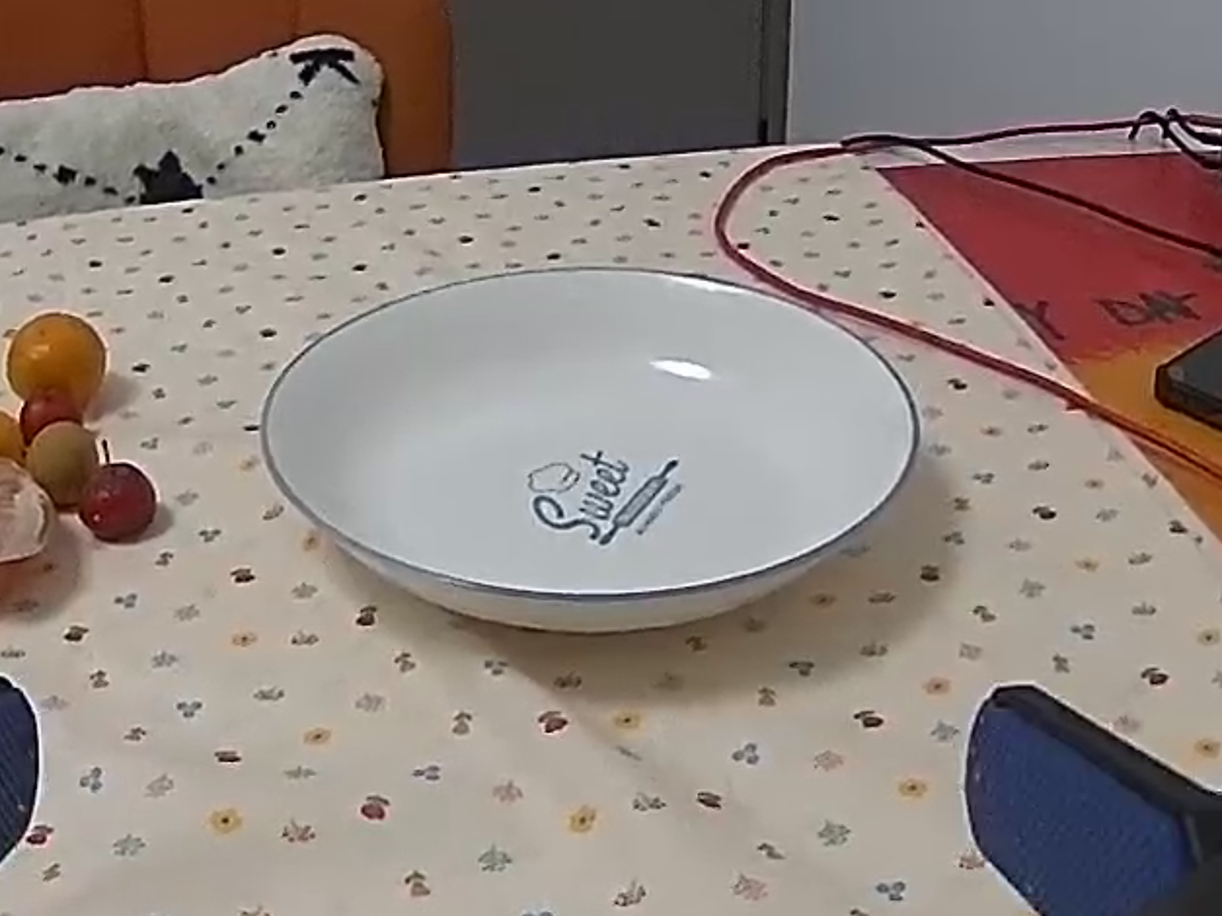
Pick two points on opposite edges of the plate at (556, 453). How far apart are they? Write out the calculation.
Physical span ≈ 20.5 cm
Edges: (264, 449), (916, 449)
Span in pixels = 916 - 264 = 652 px
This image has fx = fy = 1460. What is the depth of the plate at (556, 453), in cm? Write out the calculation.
Distance = focal length * physical span / span in pixels = 1460 * 20.5 / 652 = 45.9 cm
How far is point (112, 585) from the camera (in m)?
0.449
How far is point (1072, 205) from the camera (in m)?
0.714
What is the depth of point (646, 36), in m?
2.205
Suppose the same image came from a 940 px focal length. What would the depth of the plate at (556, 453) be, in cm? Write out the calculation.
Distance = focal length * physical span / span in pixels = 940 * 20.5 / 652 = 29.6 cm
